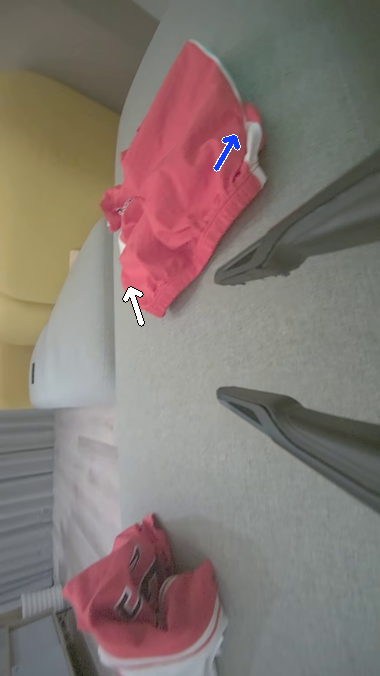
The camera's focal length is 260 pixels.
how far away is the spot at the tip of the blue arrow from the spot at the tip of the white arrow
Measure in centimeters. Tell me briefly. Roughly 20.5 centimetres in a straight line.
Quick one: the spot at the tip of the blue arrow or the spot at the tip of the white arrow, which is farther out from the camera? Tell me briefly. the spot at the tip of the white arrow
